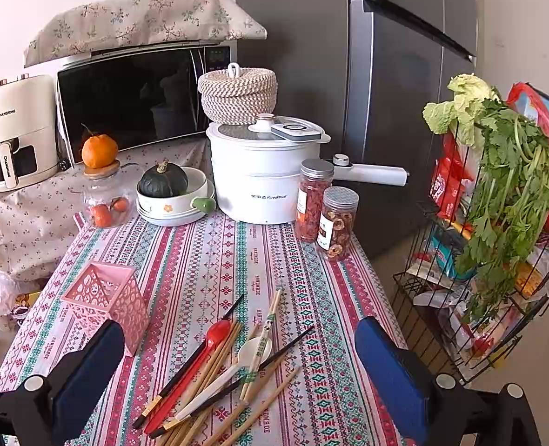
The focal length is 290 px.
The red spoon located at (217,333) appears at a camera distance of 34.8 cm.
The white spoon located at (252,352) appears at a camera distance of 33.1 cm.
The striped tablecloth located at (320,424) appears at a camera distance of 25.5 cm.
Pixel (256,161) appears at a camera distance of 48.7 cm.
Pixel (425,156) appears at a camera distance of 89.1 cm.
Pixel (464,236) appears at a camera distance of 40.5 cm.
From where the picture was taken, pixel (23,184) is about 52.7 cm away.
